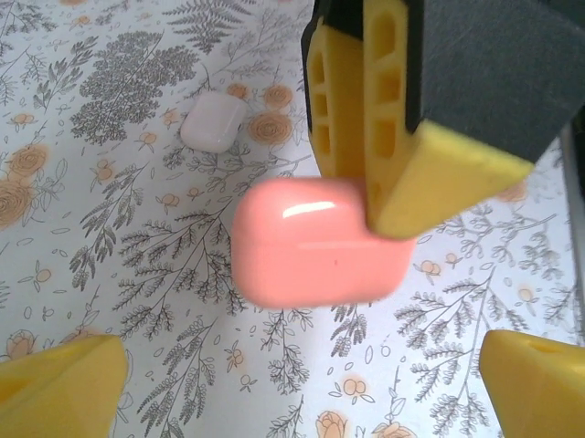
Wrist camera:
how far away is the charging case from the camera in this shot
Reply in plain English.
Answer: The depth is 10.1 cm.
How wide must the gripper open to fit around the charging case? Reply in plain English.
Answer: Maybe 4.4 cm.
